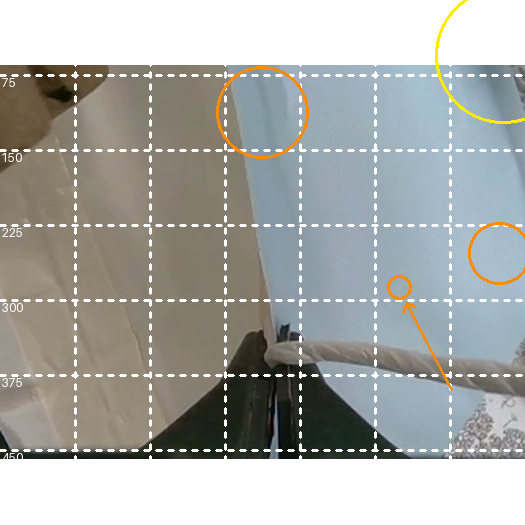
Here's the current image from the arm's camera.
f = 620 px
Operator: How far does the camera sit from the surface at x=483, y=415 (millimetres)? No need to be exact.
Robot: It's roughly 412 mm from the lens.
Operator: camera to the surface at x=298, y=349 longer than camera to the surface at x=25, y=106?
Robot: Yes
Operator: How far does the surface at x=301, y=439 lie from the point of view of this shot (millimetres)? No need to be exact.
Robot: It's 83 mm away.
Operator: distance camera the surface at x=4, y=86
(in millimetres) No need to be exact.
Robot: The depth is 88 mm.
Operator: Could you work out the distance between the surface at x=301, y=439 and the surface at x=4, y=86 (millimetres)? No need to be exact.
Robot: Roughly 64 mm.
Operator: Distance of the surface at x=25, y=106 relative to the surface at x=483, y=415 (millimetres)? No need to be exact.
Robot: Straight line: 391 mm.
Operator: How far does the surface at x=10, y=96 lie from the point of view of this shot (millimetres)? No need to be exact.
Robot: I'd say 89 mm.
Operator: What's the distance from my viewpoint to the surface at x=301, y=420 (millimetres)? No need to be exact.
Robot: Close to 90 mm.
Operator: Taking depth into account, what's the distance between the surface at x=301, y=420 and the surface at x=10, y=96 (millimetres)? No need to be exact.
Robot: Best guess: 63 mm.
